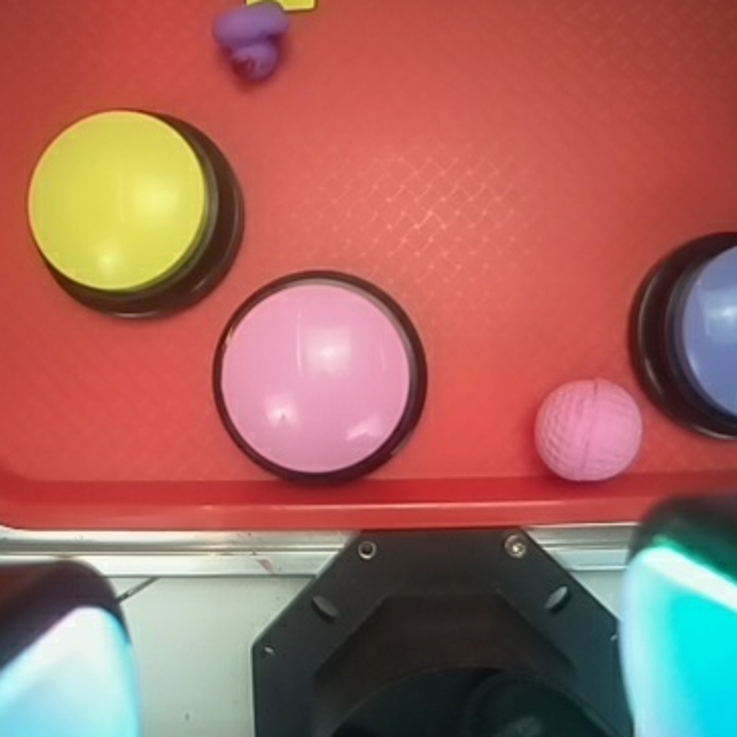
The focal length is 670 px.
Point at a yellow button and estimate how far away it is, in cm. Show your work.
Pixel: (121, 212)
Edges: (120, 112), (120, 292)
Size in pixels = 292 - 112 = 180 px
True size ~ 6.7 cm
Depth = focal length * true size / size in pixels = 670 * 6.7 / 180 = 24.9 cm
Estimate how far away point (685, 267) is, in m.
0.26
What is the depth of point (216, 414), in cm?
27.4
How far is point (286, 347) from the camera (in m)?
0.24
